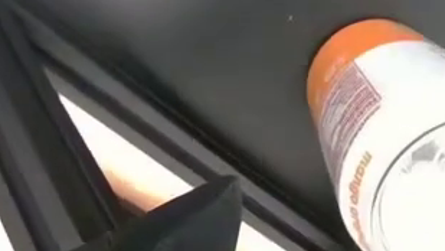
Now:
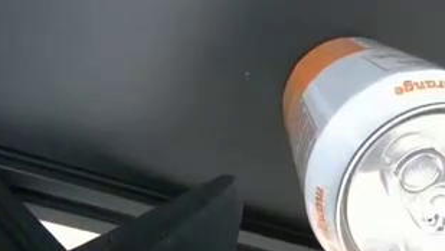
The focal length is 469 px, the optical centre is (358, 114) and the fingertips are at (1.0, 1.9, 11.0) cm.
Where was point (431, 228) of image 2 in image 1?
out of view
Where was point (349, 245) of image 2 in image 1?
[375, 228]
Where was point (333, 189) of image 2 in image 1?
[384, 163]
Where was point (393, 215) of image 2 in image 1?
[427, 207]
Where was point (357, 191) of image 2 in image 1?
[401, 176]
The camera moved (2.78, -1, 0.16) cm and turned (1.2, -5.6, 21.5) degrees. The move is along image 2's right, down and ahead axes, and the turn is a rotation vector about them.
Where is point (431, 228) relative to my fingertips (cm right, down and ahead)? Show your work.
Same point in image 1: out of view, so can't triangulate
Depth ≈ 11.8 cm
Right of the camera = (x − centre x) × depth ÷ focal length = (431 − 358) × 11.8 ÷ 469 = 1.8 cm
Down from the camera = (y − centre y) × depth ÷ focal length = (228 − 114) × 11.8 ÷ 469 = 2.9 cm
From the fingertips = (right, down, depth) − fingertips = (1.8, 2.9, 11.8) − (1.0, 1.9, 11.0) = (0.8, 1.0, 0.8) cm
Between the fingers? maybe
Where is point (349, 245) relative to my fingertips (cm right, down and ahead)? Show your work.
Same point in image 1: (375, 228)
Lens distortion: small
Without the rotation = (375, 228) rotated by (-1.2, 5.6, -21.5) degrees = (464, 217)
Shift in x = 464 − 349 = 115 px
Pixels from centre = 464 − 358 = 106 px
Depth = (focal length × move right − pixels from centre × move ahead) ÷ shift = (469 × 2.78 − 106 × 0.16) ÷ 115 = (1303.82 − 16.96) ÷ 115 = 1286.86 ÷ 115 = 11.2 cm
Right of the camera = (x − centre x) × depth ÷ focal length = (349 − 358) × 11.2 ÷ 469 = -0.2 cm
Down from the camera = (y − centre y) × depth ÷ focal length = (245 − 114) × 11.2 ÷ 469 = 3.1 cm
From the fingertips = (right, down, depth) − fingertips = (-0.2, 3.1, 11.2) − (1.0, 1.9, 11.0) = (-1.2, 1.2, 0.2) cm
Between the fingers? maybe
